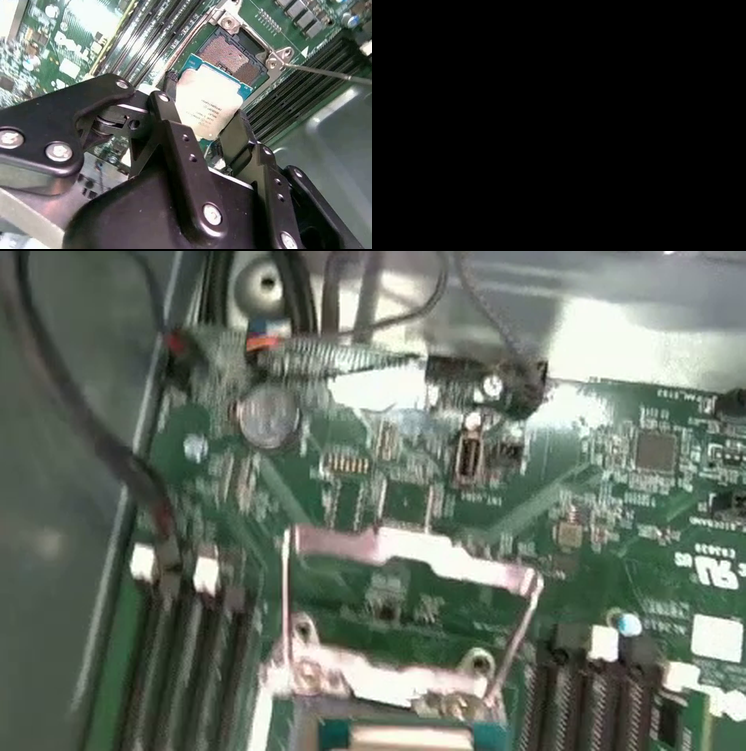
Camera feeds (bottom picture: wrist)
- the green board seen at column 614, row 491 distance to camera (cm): 19
